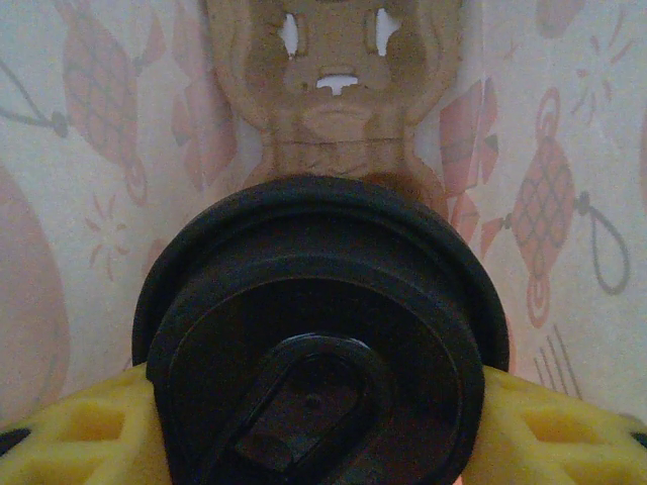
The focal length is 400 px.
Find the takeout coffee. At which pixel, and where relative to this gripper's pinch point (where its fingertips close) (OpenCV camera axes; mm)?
(324,304), offset (-1, -23, -17)

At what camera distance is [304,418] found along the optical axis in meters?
0.084

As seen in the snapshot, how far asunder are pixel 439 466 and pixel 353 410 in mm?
19

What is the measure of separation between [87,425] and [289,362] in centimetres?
3.6

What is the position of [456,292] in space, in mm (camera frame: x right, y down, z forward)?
(28, 12, 85)

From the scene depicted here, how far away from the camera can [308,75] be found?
0.723ft

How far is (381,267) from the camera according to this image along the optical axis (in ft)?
0.236

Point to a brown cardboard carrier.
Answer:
[334, 91]

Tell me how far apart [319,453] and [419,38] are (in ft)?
0.671

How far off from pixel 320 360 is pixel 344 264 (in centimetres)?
2.3

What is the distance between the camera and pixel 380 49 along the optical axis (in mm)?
213

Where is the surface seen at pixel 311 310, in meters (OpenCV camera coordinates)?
(-0.003, 0.014, 0.077)

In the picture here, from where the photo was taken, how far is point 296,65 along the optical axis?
0.219 meters

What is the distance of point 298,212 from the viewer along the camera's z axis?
0.272 feet

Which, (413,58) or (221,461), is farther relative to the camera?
(413,58)

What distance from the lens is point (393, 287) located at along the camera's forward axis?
2.80 inches

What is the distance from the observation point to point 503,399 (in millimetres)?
73

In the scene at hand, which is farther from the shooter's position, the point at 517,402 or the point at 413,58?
the point at 413,58
